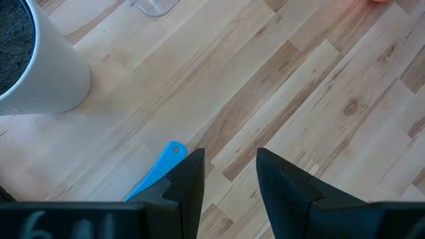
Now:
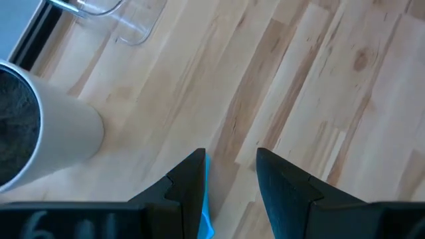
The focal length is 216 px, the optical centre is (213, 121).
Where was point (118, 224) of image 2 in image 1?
on the gripper
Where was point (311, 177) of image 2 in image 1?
on the gripper
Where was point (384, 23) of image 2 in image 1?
[380, 81]
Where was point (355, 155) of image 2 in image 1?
hidden
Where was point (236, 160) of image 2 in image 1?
[212, 162]
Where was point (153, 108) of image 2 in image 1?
[148, 84]
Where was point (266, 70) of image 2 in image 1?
[268, 86]
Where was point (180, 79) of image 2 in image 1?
[184, 66]
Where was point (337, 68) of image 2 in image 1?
[329, 106]
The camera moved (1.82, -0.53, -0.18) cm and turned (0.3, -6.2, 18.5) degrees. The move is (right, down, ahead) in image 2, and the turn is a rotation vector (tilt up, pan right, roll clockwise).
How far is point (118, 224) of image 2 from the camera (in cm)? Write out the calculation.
Same point in image 1: it moves with the camera, so can't triangulate
Estimated depth ≈ 3.6 cm
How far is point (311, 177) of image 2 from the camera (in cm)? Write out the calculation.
Same point in image 1: it moves with the camera, so can't triangulate
Estimated depth ≈ 7.4 cm
